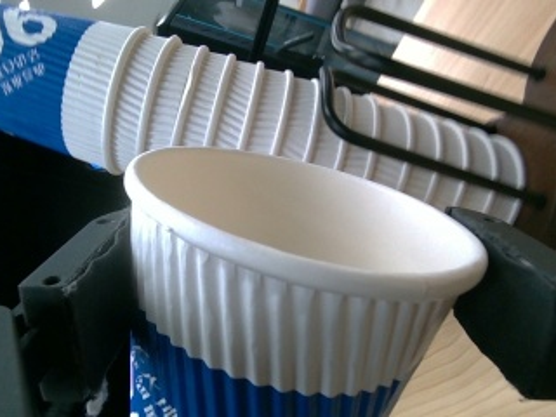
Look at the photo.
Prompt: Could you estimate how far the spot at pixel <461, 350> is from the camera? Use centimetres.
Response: 23.1

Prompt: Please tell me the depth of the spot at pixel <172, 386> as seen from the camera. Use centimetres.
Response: 6.7

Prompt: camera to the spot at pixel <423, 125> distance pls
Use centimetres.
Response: 19.9

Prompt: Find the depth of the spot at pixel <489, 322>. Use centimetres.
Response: 7.7

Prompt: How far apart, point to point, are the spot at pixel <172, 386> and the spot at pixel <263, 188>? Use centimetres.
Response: 5.9

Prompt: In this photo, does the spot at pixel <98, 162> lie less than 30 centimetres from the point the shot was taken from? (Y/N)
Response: Y

